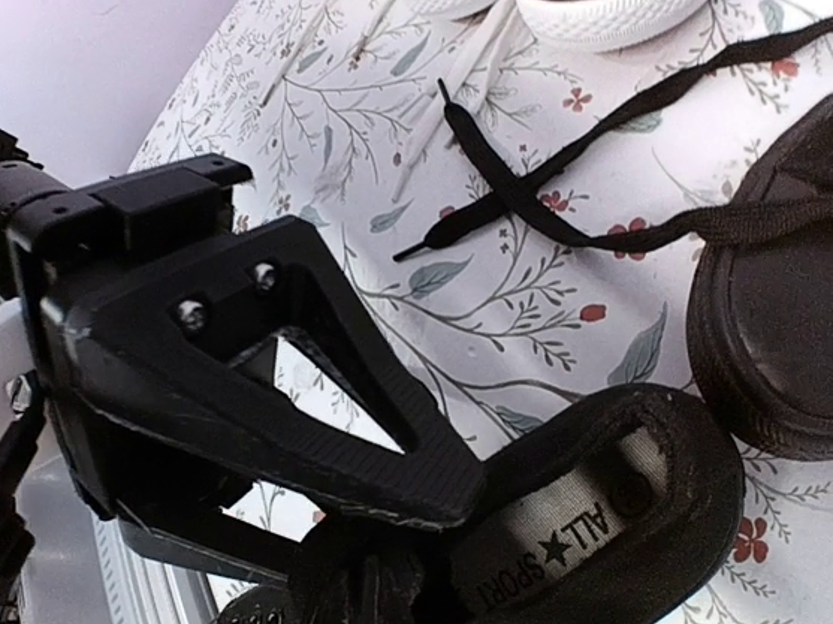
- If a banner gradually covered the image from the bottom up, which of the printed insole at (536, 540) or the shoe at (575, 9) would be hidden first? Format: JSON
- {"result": "the printed insole"}
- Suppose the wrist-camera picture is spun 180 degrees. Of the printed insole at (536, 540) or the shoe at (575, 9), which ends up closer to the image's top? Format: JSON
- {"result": "the printed insole"}
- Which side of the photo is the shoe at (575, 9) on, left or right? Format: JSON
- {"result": "right"}
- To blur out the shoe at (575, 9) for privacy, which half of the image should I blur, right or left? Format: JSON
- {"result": "right"}
